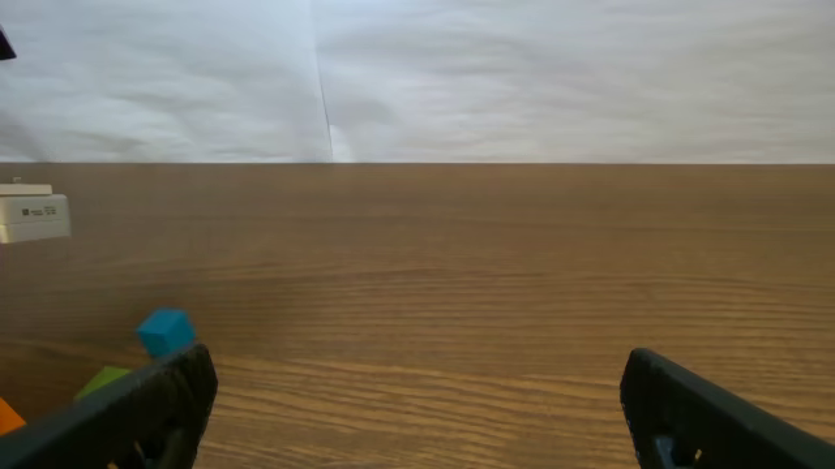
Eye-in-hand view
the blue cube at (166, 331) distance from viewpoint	13.1 inches
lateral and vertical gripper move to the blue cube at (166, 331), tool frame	7.8 inches left, 5.8 inches down
